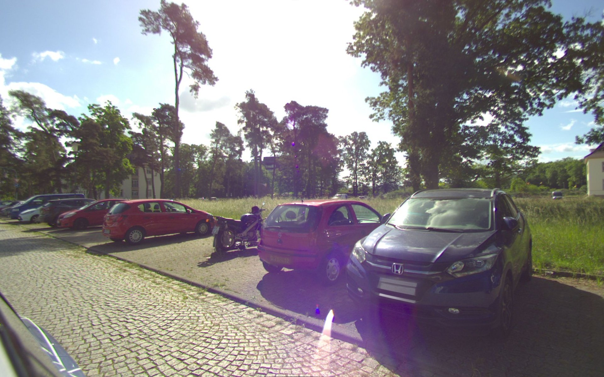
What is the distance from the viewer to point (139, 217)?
1047 cm

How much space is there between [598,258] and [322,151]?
55978mm

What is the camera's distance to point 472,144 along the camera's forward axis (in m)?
28.3

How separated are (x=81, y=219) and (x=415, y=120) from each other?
2094 cm

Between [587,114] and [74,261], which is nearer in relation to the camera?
[74,261]

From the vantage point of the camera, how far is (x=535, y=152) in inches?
946

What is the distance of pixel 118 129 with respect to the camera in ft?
194

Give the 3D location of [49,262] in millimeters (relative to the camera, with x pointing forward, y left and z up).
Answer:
(7769, 6135, -1813)

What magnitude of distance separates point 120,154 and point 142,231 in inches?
2219

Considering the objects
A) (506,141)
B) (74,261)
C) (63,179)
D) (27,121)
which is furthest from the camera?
(27,121)

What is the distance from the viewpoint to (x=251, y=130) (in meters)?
58.6

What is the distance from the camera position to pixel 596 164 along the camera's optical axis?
6985cm

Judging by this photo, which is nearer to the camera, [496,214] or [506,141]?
[496,214]

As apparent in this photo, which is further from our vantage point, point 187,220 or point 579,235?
point 187,220

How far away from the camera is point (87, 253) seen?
9.84 meters

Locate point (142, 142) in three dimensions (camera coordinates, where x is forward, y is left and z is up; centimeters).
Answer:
(7739, 3825, 1078)

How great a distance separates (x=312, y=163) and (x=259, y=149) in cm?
1175

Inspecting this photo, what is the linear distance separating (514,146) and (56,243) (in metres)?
29.5

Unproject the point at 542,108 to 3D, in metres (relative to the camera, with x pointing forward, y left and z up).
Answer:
(26.23, -20.50, 6.42)

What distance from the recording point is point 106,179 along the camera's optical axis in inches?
2308

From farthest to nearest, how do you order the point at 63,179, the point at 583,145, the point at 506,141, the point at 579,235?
1. the point at 63,179
2. the point at 583,145
3. the point at 506,141
4. the point at 579,235

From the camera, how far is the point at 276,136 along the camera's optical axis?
203 ft

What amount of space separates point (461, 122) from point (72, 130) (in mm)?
50031
